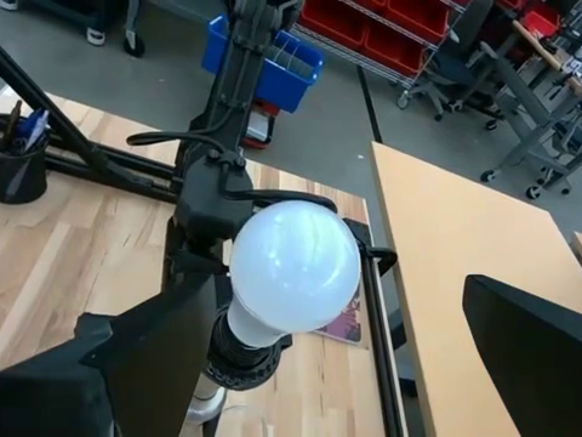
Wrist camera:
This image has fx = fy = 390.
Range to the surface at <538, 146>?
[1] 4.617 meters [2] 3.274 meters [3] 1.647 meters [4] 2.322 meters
[2]
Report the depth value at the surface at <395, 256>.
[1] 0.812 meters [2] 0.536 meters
[1]
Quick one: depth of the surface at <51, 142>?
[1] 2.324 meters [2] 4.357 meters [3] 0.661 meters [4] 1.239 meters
[3]
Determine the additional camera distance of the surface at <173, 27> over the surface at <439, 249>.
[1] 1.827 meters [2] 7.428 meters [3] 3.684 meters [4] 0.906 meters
[1]
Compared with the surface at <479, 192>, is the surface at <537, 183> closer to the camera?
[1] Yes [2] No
[2]
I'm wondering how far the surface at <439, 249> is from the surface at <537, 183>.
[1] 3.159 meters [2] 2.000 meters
[1]
